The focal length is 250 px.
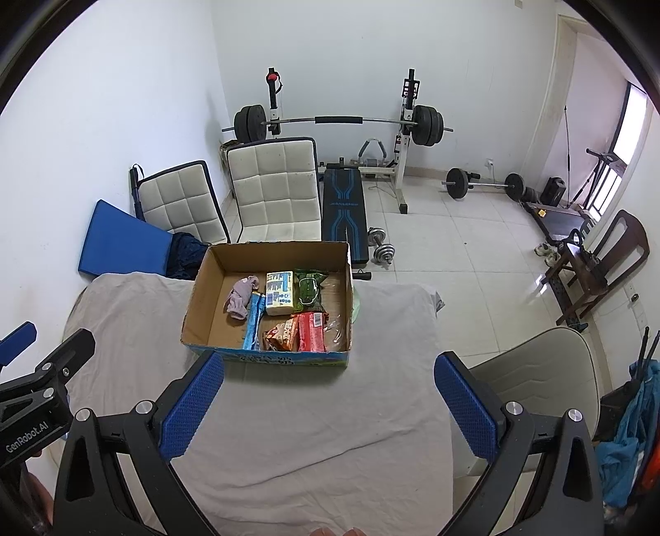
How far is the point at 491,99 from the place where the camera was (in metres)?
1.335

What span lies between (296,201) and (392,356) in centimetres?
79.3

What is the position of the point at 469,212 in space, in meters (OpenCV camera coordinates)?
(1.075, -0.506, 1.772)

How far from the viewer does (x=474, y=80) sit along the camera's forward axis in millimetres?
1238

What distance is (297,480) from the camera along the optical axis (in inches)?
12.78

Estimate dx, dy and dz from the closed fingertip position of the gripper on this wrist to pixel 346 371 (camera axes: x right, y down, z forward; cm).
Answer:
(2.4, 14.6, 33.2)

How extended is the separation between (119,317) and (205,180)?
2.013 feet

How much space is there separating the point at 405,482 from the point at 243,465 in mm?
286

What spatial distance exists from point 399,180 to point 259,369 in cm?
176.1

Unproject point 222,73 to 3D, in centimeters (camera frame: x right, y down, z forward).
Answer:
(-80.6, -146.5, 126.1)

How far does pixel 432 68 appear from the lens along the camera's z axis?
4.065 ft

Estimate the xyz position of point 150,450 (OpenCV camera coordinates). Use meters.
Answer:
(-0.053, 0.050, 0.045)

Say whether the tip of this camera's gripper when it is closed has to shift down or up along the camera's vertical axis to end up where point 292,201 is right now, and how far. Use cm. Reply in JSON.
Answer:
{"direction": "up", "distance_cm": 35.7}

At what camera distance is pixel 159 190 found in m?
0.823

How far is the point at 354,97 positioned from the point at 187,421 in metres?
1.949

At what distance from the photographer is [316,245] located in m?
0.527

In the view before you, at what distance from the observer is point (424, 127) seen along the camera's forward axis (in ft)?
4.377

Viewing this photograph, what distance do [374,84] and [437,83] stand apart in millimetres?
469

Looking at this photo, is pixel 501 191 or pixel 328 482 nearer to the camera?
pixel 328 482

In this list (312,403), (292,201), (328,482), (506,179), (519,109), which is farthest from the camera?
(506,179)

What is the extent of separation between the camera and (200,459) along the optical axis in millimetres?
336

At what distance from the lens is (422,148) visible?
1811mm

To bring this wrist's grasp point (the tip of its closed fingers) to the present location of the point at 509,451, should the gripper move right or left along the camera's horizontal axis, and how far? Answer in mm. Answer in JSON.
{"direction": "right", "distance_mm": 49}

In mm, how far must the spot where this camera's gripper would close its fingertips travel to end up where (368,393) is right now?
359

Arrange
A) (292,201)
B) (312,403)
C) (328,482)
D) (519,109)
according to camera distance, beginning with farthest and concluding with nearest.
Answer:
1. (519,109)
2. (292,201)
3. (312,403)
4. (328,482)

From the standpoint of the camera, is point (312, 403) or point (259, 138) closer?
point (312, 403)

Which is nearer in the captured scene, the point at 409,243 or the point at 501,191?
the point at 409,243
